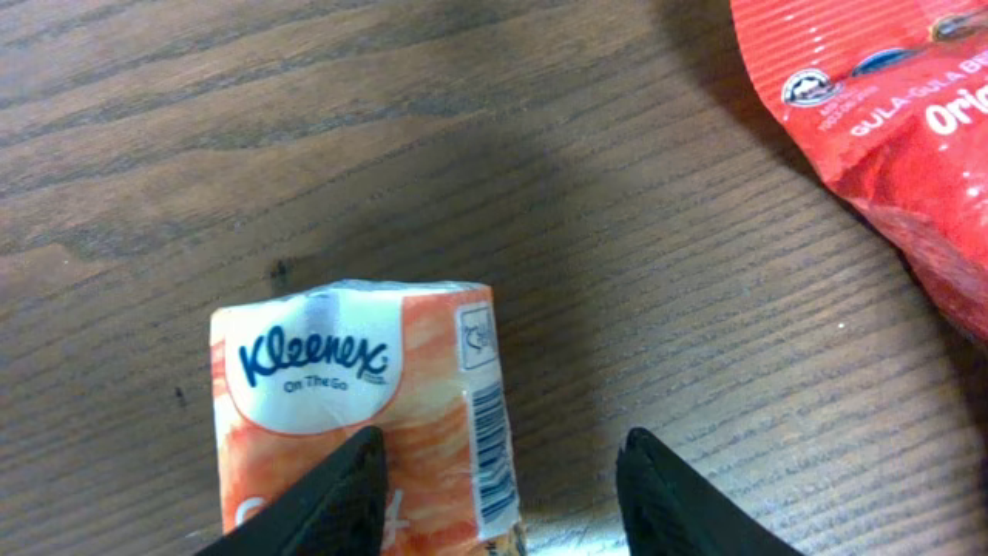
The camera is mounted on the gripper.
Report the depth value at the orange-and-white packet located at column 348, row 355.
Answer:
89 mm.
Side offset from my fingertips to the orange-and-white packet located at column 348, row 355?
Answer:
Left: 26 mm.
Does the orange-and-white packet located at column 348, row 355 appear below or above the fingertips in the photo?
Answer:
Above.
